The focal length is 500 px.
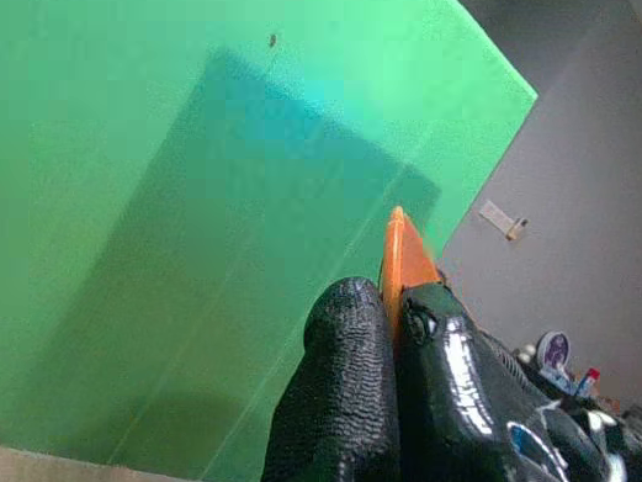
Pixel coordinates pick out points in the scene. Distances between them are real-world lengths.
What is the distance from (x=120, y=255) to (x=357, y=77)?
227mm

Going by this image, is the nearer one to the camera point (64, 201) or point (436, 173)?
point (64, 201)

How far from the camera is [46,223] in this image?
343 millimetres

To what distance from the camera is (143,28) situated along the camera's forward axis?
330 millimetres

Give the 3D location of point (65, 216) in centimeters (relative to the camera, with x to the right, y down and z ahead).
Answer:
(-17.1, -1.6, 34.7)

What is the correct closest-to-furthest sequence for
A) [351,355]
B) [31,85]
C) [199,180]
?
[351,355]
[31,85]
[199,180]

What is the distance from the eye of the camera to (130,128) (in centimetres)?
34.7

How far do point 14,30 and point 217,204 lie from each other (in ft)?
0.529

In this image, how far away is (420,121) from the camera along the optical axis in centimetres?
44.1

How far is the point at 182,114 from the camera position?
0.358m

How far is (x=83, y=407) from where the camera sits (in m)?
0.392

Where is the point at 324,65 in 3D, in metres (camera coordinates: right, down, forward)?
(0.003, -0.134, 0.389)

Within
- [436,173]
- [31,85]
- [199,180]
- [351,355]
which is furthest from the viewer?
[436,173]

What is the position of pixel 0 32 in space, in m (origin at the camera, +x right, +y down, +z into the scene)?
(-0.184, -0.119, 0.302)

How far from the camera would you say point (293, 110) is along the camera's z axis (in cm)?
39.1

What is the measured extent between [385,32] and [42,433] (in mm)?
405

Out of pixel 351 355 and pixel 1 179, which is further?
pixel 1 179

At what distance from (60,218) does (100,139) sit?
0.060 metres

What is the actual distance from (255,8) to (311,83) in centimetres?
6.6

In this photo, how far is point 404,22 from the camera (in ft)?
1.324

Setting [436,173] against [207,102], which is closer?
[207,102]

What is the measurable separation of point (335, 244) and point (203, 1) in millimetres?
213

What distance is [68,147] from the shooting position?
1.100 feet
